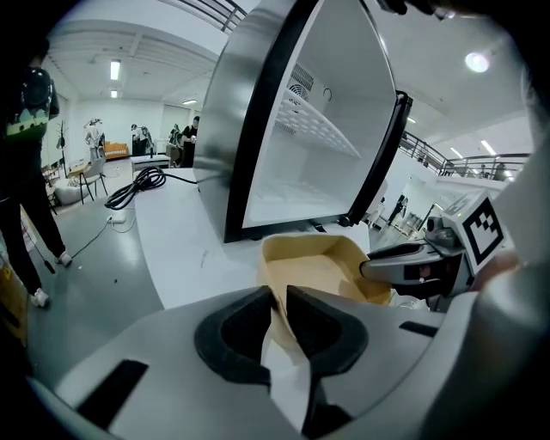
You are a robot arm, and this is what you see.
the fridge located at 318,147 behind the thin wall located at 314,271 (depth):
9.8 inches
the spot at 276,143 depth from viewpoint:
13.3 inches
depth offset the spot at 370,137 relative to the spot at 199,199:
1.6 inches
